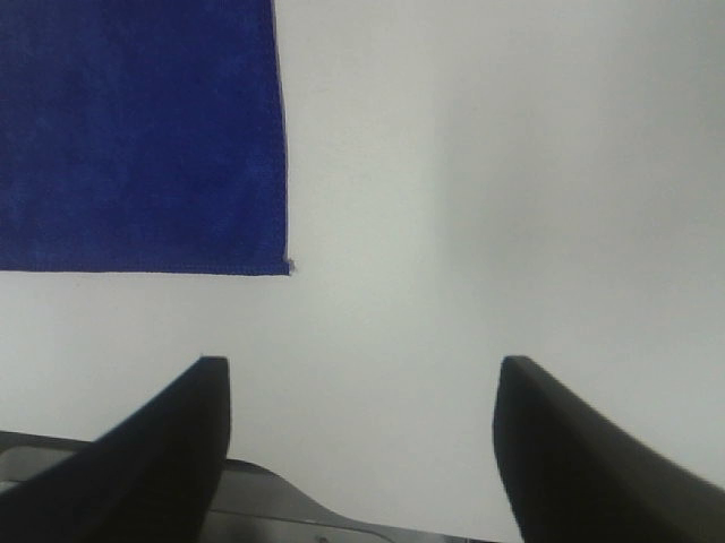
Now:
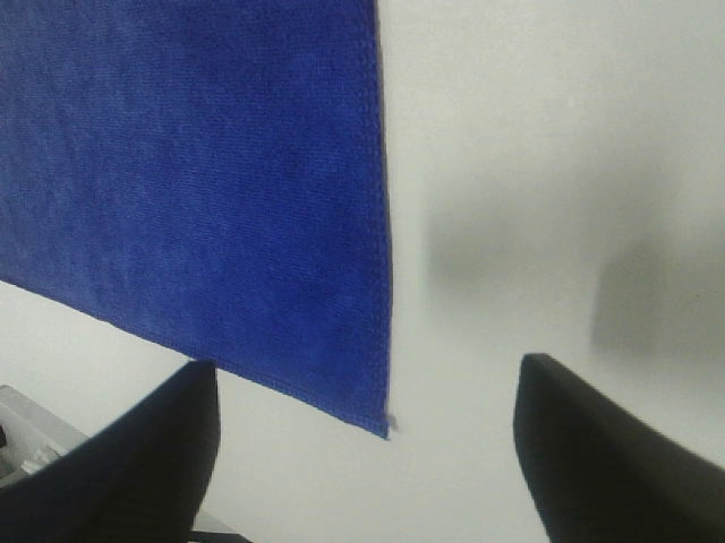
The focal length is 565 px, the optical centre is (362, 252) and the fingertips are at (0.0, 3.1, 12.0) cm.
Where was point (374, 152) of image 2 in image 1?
[270, 51]
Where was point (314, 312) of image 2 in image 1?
[222, 190]
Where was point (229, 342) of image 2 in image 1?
[135, 243]
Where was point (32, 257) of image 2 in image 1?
out of view
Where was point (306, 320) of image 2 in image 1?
[214, 199]
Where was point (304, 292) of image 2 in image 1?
[212, 176]
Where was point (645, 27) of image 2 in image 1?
out of view
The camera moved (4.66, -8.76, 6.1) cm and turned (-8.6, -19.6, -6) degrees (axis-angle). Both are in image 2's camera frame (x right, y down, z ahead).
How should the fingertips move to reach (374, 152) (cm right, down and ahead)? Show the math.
In image 1: (270, 51)
Lens distortion: small
Corrected for the turn = (270, 51) rotated by (8.6, 19.6, 6) degrees = (494, -53)
Parallax in y = -53 - 152 = -205 px
Pixels from centre = -53 - 252 = -305 px
Depth = (focal length · move down - pixels from centre · move ahead) / parallax = (565 · (-8.76) - (-305) · 6.1) / (-205) = (-4949.4 - (-1860.5)) / (-205) = -3088.9 / (-205) = 15.1 cm
Right of the camera = (x - centre x) · depth / focal length = (374 - 362) · 15.1 / 565 = 0.3 cm
Down from the camera = (y - centre y) · depth / focal length = (152 - 252) · 15.1 / 565 = -2.7 cm
From the fingertips = (right, down, depth) - fingertips = (0.3, -2.7, 15.1) - (0.0, 3.1, 12.0) = (0.3, -5.8, 3.1) cm
Is that point where the fingertips would close? no
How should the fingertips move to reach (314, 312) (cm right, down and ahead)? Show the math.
In image 1: (222, 190)
Lens distortion: small
Corrected for the turn = (222, 190) rotated by (8.6, 19.6, 6) degrees = (429, 100)
Parallax in y = 100 - 312 = -212 px
Pixels from centre = 100 - 252 = -152 px
Depth = (focal length · move down - pixels from centre · move ahead) / parallax = (565 · (-8.76) - (-152) · 6.1) / (-212) = (-4949.4 - (-927.2)) / (-212) = -4022.2 / (-212) = 19.0 cm
Right of the camera = (x - centre x) · depth / focal length = (314 - 362) · 19.0 / 565 = -1.6 cm
Down from the camera = (y - centre y) · depth / focal length = (312 - 252) · 19.0 / 565 = 2.0 cm
From the fingertips = (right, down, depth) - fingertips = (-1.6, 2.0, 19.0) - (0.0, 3.1, 12.0) = (-1.6, -1.1, 7.0) cm
Is that point where the fingertips would close? no
